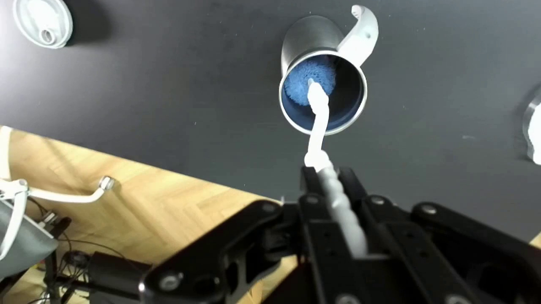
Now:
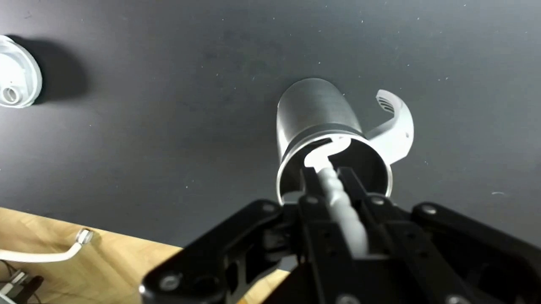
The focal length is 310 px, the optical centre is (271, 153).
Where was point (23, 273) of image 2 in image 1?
[53, 214]
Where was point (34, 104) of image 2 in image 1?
[66, 45]
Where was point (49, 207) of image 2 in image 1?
[80, 138]
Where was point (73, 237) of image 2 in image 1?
[96, 183]
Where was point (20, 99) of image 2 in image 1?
[55, 41]
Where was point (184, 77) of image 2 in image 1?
[192, 24]
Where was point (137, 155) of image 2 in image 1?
[153, 93]
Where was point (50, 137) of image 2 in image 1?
[79, 75]
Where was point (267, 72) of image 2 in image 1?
[264, 21]
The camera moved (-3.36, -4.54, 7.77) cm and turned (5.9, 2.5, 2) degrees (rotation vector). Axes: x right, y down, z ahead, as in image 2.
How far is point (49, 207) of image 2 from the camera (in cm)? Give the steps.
Match in image 1: (80, 138)
Lens distortion: small
Corrected for the turn = (80, 138) rotated by (-5.9, -2.5, -2) degrees = (61, 177)
Disparity in y = 177 - 207 = -30 px
Pixels from centre = 177 - 153 = 24 px
Depth = (focal length * move down - pixels from centre * move ahead) / disparity = (310 * (-4.54) - 24 * 7.77) / (-30) = (-1407.4 - 186.48) / (-30) = -1593.88 / (-30) = 53.1 cm
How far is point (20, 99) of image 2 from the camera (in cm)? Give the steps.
Match in image 1: (55, 41)
Lens distortion: small
Corrected for the turn = (55, 41) rotated by (-5.9, -2.5, -2) degrees = (38, 81)
Disparity in x = 38 - 20 = 18 px
Pixels from centre = 38 - 271 = -233 px
Depth = (focal length * move right - pixels from centre * move ahead) / disparity = (310 * (-3.36) - (-233) * 7.77) / 18 = (-1041.6 - (-1810.41)) / 18 = 768.81 / 18 = 42.7 cm
